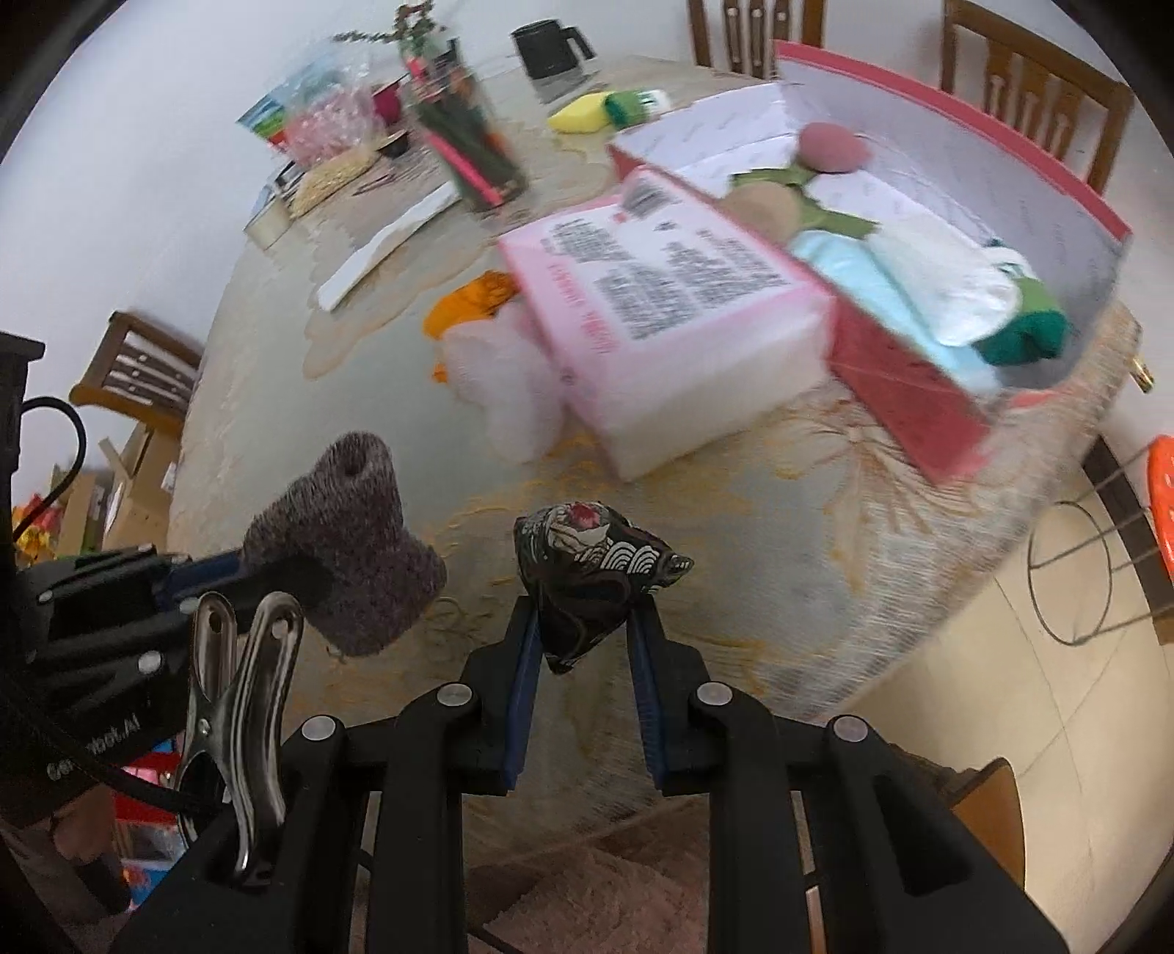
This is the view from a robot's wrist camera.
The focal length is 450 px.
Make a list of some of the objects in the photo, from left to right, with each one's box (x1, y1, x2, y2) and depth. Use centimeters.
1. orange sock: [422, 271, 518, 340], 22.6 cm
2. pink white tissue pack: [499, 169, 836, 480], 13.6 cm
3. green sock: [731, 163, 876, 239], 22.4 cm

